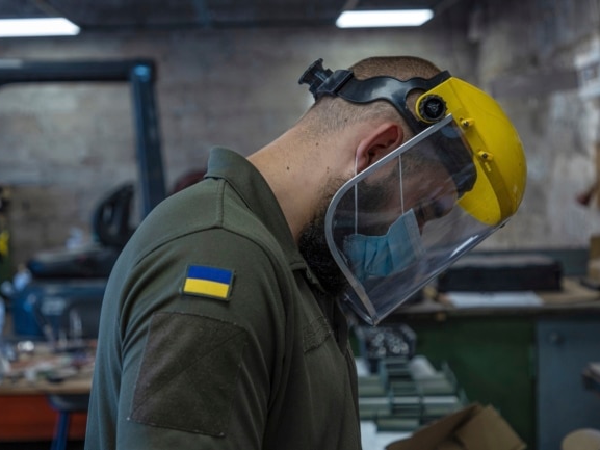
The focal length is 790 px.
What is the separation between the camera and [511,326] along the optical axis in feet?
11.9

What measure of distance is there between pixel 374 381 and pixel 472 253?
5.88 feet

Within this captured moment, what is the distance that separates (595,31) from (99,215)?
304cm

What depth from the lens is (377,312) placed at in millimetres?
1353

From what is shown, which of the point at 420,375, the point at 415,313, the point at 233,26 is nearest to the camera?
the point at 420,375

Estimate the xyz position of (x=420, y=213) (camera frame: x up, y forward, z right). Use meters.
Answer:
(0.02, 1.25, 0.19)

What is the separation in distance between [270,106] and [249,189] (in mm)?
6380

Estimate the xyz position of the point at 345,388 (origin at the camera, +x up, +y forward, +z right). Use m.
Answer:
(-0.23, 1.12, 0.07)

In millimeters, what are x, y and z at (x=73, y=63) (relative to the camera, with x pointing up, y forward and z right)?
(874, 4274, -1229)

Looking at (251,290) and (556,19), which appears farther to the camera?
(556,19)

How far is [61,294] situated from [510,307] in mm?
2370

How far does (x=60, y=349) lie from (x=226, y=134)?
4184mm

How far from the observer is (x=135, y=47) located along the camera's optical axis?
292 inches

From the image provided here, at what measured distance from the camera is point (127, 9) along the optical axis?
5324mm

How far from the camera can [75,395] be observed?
3073mm

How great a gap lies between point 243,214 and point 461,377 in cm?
284

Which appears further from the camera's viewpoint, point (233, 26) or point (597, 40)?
point (233, 26)

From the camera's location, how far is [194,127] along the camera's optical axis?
7.43 meters

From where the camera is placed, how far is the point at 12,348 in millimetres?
3489

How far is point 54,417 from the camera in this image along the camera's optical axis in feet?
12.4

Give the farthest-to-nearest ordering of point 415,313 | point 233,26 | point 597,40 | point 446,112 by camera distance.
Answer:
point 233,26 → point 597,40 → point 415,313 → point 446,112

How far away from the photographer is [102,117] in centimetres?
742

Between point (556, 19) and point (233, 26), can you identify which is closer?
point (556, 19)
